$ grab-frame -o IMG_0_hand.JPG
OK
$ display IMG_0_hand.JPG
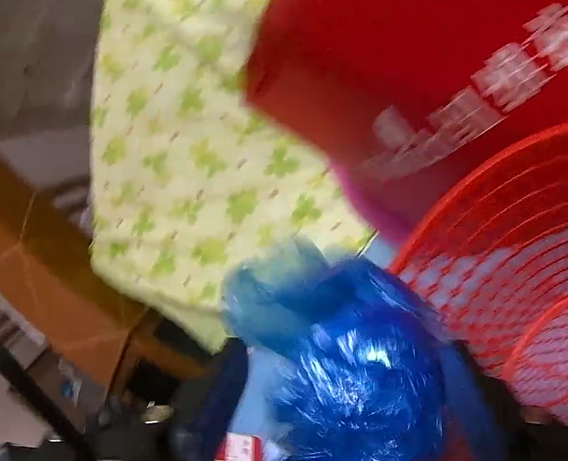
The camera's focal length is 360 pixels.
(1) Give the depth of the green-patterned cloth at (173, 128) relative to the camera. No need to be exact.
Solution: 1124 mm
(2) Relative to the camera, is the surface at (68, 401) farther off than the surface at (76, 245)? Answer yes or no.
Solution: yes
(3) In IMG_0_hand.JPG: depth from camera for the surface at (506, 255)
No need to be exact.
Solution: 230 mm
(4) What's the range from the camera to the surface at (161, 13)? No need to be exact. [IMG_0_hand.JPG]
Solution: 886 mm
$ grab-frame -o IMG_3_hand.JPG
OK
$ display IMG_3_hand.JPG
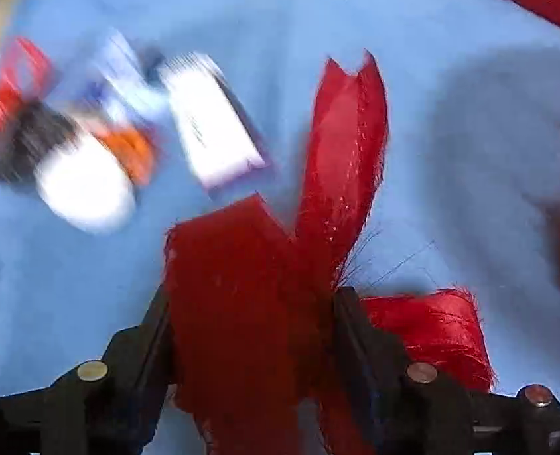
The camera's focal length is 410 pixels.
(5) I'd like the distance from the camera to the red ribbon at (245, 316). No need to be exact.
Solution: 105 mm
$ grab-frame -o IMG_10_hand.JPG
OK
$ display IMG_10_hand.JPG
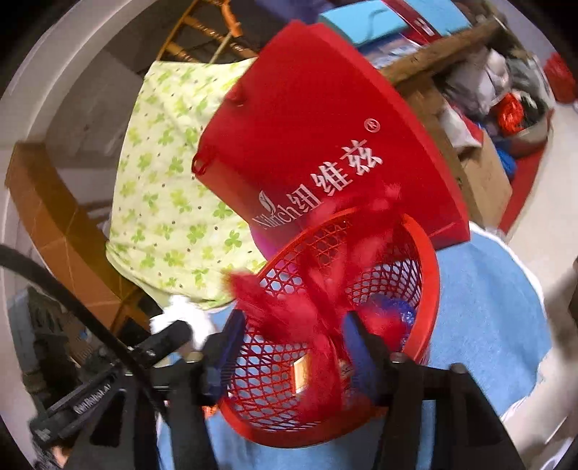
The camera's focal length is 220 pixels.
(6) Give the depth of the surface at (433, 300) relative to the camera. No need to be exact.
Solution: 104 mm
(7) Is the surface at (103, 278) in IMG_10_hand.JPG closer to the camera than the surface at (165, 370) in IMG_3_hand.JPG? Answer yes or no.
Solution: no
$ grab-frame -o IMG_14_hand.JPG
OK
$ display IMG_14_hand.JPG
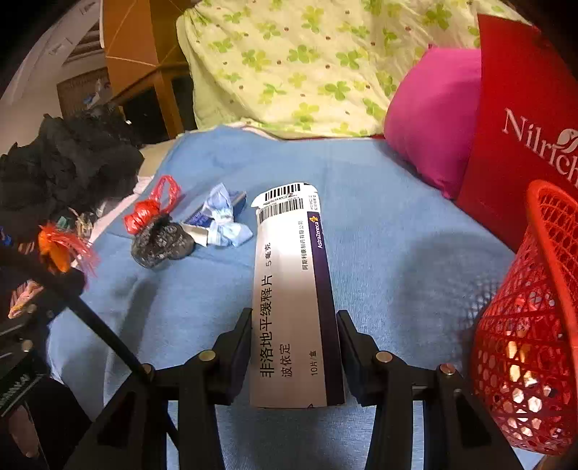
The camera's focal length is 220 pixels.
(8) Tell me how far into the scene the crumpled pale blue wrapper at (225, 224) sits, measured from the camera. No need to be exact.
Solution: 262 mm
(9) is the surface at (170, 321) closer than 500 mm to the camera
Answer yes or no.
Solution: yes
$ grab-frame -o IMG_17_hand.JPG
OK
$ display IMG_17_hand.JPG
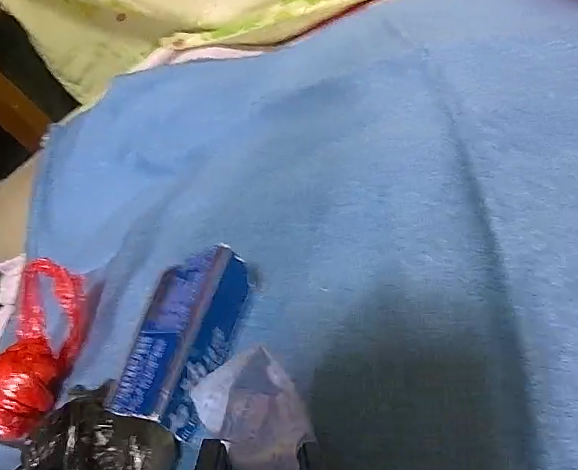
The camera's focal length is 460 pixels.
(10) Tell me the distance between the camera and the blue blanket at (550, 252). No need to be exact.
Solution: 161 mm
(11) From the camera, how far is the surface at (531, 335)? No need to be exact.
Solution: 144 mm
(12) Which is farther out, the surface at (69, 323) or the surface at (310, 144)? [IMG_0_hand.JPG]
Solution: the surface at (69, 323)
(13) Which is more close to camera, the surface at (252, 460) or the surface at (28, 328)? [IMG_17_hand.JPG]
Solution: the surface at (252, 460)
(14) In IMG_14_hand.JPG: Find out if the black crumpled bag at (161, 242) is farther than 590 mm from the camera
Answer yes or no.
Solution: no
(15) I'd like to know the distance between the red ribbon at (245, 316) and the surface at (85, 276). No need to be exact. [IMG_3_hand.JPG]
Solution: 185 mm
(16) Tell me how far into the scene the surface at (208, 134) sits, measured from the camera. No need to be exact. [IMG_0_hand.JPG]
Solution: 1110 mm
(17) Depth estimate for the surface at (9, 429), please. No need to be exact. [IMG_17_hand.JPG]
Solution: 268 mm
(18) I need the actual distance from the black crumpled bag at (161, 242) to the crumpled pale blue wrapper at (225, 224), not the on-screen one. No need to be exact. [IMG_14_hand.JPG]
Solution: 97 mm
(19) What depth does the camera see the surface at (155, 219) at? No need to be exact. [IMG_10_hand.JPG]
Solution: 1069 mm
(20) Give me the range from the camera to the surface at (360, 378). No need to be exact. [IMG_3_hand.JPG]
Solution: 84 mm
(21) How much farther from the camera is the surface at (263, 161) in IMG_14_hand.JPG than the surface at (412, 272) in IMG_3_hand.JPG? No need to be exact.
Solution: 308 mm
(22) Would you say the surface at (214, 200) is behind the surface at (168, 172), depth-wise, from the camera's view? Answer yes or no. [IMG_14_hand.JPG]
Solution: no
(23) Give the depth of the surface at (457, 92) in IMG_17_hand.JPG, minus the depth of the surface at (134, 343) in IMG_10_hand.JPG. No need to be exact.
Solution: -811 mm
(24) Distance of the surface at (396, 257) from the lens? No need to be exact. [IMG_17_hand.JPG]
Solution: 206 mm
